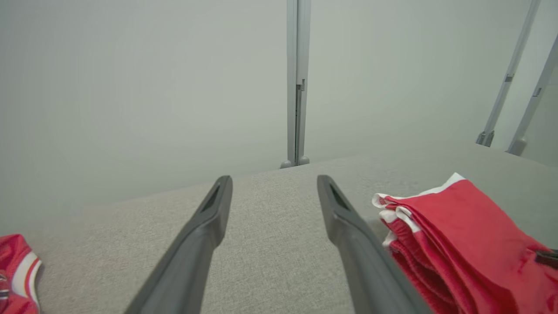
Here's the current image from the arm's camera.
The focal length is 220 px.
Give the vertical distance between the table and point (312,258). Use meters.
roughly 0.000m
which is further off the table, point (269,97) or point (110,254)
point (269,97)
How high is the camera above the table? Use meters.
roughly 0.184m
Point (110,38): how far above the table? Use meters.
roughly 0.277m
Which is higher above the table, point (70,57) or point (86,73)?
point (70,57)
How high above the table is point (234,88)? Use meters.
roughly 0.143m
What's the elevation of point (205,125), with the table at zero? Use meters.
roughly 0.050m
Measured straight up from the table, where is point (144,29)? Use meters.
roughly 0.290m
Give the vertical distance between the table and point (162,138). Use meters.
roughly 0.030m
